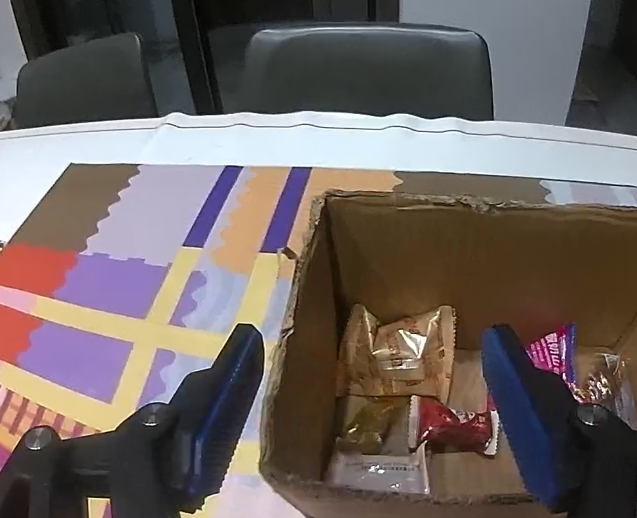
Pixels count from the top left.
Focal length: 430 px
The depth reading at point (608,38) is 243.7 centimetres.
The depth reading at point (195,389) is 9.2 centimetres.
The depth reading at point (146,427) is 7.8 centimetres.
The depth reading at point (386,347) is 26.4 centimetres.
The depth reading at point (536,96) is 118.9 centimetres.
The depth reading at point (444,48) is 52.6 centimetres.
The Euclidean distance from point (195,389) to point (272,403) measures 5.7 centimetres.
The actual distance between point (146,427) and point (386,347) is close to 20.3 centimetres.
